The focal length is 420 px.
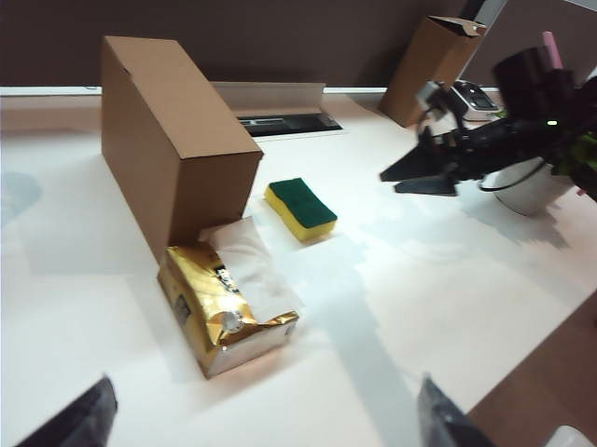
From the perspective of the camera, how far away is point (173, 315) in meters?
0.467

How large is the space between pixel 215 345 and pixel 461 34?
86.1 centimetres

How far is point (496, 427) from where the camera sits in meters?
1.485

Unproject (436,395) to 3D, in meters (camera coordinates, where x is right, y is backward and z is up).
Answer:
(0.027, -0.088, -0.036)

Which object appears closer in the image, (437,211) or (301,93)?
(437,211)

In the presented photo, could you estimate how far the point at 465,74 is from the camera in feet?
4.371

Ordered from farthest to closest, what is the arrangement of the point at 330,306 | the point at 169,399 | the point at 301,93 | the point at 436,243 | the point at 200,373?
the point at 301,93
the point at 436,243
the point at 330,306
the point at 200,373
the point at 169,399

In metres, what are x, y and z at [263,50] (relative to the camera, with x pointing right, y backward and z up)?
(-0.083, -0.823, 0.338)

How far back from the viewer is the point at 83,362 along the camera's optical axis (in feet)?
1.310

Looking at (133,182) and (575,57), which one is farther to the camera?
(575,57)

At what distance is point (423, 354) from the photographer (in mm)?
556

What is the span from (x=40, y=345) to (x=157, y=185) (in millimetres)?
186

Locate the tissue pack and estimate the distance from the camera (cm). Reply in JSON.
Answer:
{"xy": [229, 302], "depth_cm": 42.7}

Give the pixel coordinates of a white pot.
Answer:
[533, 181]

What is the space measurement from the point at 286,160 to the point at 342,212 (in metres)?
0.148

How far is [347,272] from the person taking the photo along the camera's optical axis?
2.022 ft

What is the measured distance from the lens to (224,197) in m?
0.462

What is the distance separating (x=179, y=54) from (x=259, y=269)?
288 mm

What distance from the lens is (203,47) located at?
0.745 meters
